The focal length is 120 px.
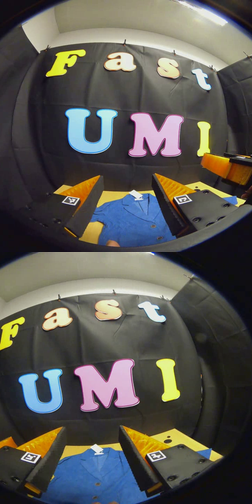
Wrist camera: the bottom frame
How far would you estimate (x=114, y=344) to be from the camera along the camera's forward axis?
68.2 centimetres

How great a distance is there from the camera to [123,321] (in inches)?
28.19

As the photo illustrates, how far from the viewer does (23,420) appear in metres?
0.48

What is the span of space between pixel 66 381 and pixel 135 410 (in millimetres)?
472

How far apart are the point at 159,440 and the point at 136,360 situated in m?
0.63

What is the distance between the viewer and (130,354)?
694 mm

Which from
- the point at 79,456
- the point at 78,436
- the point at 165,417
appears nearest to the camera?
the point at 79,456

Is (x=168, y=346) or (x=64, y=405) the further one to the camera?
(x=168, y=346)

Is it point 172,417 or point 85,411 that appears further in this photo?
point 172,417

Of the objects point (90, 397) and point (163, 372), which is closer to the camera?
point (90, 397)

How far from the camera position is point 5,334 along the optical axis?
446mm

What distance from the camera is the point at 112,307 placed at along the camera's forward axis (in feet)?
2.36

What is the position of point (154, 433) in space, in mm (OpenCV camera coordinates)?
(249, 454, 735)

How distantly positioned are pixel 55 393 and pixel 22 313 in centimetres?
89.3

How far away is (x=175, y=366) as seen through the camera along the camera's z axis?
0.76 meters

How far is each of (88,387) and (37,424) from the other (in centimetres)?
48.4

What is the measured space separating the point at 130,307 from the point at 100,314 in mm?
264

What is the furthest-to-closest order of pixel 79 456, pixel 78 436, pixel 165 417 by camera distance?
pixel 165 417 → pixel 78 436 → pixel 79 456

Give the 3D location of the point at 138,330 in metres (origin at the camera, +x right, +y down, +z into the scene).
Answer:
(0.113, -0.373, 0.732)

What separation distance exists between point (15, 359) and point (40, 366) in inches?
9.16

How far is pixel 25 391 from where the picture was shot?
0.50 metres

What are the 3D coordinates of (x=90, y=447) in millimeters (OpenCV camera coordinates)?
(-190, 524, 583)

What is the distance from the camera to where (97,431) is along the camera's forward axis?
63.7 centimetres
